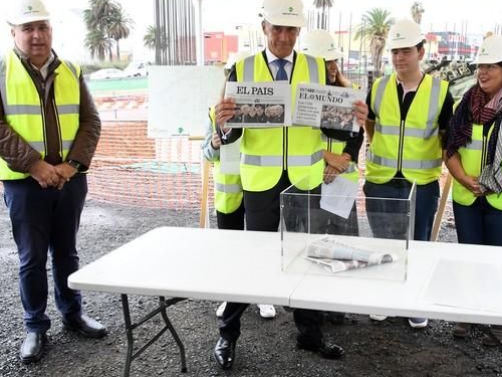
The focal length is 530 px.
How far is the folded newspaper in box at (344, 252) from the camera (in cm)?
231.2
